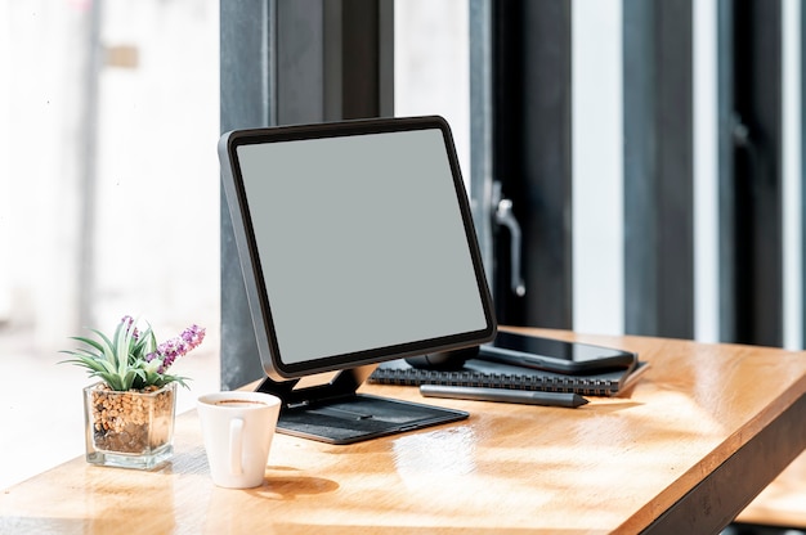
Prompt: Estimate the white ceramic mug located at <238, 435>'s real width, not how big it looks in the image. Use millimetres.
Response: 70 millimetres.

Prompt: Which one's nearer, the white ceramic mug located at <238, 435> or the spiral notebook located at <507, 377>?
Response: The white ceramic mug.

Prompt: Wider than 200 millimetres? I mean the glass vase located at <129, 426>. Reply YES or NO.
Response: NO.

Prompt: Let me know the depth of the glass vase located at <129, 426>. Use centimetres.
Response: 135 centimetres.

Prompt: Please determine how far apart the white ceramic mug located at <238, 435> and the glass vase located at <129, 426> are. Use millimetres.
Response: 98 millimetres.

